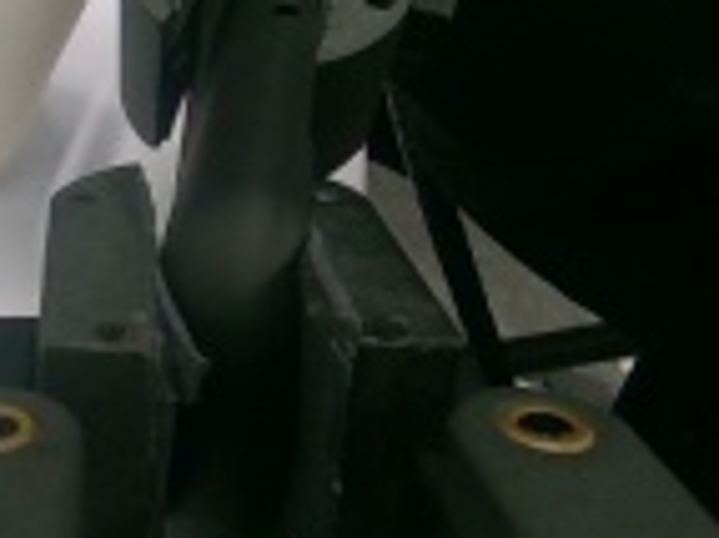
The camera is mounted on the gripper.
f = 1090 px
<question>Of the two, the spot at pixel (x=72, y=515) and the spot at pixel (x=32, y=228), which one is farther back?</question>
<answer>the spot at pixel (x=32, y=228)</answer>
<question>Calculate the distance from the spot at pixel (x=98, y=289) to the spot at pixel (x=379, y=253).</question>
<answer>2.4 cm</answer>
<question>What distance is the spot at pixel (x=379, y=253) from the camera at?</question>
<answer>9.4 cm</answer>
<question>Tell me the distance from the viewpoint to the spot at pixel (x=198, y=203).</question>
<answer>9.2 cm</answer>
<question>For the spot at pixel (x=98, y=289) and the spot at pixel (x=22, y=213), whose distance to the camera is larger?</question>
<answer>the spot at pixel (x=22, y=213)</answer>
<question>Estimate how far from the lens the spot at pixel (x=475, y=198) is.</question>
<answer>32.5 cm</answer>
